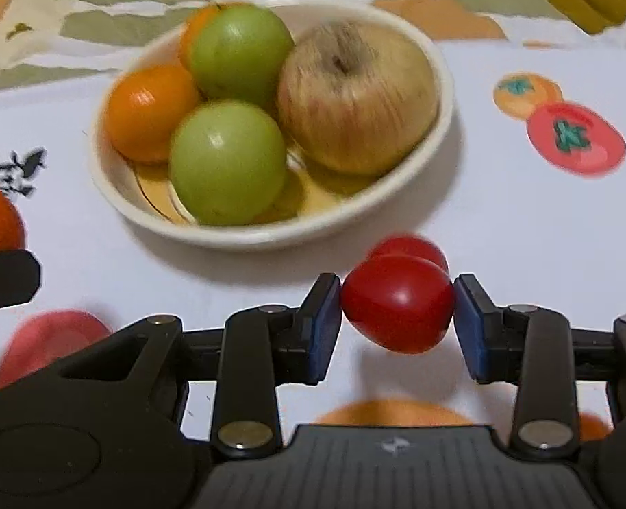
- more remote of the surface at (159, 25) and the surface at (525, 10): surface at (159, 25)
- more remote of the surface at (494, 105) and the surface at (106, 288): surface at (494, 105)
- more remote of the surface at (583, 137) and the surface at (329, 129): surface at (583, 137)
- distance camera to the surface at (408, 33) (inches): 10.8
